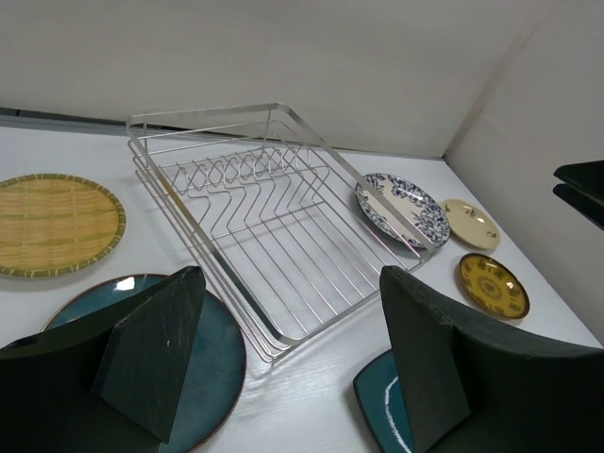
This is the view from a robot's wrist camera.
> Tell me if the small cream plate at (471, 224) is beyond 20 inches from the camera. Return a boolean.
True
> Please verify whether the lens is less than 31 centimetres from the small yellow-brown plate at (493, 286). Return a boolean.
False
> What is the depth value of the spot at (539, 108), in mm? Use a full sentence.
Looking through the camera, the spot at (539, 108) is about 842 millimetres away.
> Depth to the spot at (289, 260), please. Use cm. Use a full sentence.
Looking through the camera, the spot at (289, 260) is about 59.0 centimetres away.
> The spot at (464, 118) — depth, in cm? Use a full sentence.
Relative to the camera, the spot at (464, 118) sits at a depth of 100.5 centimetres.
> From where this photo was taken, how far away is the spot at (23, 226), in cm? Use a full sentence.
From where the picture was taken, the spot at (23, 226) is about 46.5 centimetres away.
